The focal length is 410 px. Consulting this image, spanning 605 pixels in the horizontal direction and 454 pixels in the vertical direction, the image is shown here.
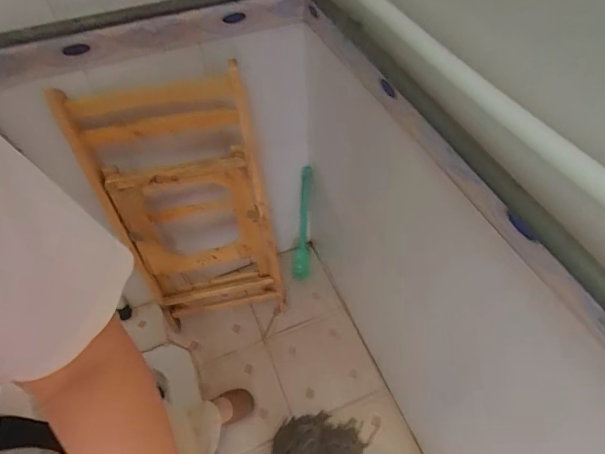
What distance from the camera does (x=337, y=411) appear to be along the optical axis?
4.010ft

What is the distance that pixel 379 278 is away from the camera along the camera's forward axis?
145.0 centimetres

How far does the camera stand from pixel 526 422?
1035 mm

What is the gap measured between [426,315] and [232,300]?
64.5 centimetres

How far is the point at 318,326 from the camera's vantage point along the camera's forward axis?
55.33 inches

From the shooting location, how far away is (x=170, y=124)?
947 mm

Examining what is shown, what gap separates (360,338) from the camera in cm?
137.7

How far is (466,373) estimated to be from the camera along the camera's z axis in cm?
119.0

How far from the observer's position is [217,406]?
3.935 ft

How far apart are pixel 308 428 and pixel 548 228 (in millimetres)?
978

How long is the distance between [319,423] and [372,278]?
50.7cm

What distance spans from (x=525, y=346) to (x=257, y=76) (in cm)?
101.6

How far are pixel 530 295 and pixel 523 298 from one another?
0.03m

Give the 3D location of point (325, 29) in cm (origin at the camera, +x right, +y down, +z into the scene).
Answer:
(4.7, -41.2, 85.1)

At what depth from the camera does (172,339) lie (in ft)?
4.46

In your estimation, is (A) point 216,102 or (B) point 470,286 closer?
(A) point 216,102

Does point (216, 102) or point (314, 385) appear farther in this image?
point (314, 385)

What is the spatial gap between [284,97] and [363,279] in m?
0.69

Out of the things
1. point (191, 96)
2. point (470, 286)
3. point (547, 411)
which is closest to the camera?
point (191, 96)

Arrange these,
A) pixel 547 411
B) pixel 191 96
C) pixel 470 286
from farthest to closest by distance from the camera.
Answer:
pixel 470 286 → pixel 547 411 → pixel 191 96

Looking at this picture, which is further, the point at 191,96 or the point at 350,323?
the point at 350,323

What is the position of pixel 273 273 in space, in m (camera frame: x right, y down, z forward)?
(-0.093, 0.152, 1.332)

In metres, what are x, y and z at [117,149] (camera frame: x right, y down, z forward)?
(-0.433, -0.180, 0.955)
